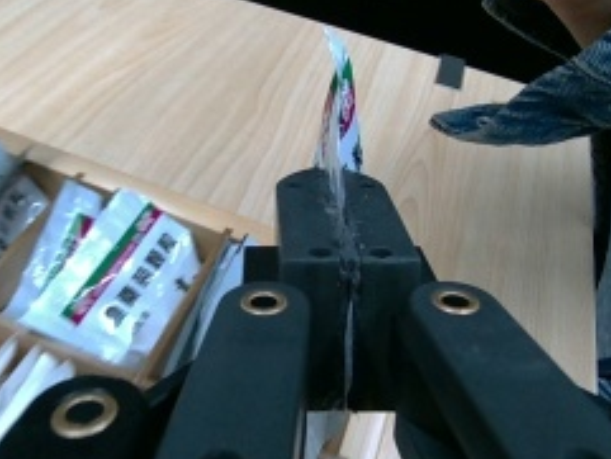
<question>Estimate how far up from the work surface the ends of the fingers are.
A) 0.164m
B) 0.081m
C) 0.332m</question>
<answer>A</answer>
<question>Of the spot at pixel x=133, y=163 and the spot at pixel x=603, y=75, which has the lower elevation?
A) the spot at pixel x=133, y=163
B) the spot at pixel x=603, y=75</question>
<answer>A</answer>
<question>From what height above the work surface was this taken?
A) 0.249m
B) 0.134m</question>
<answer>A</answer>
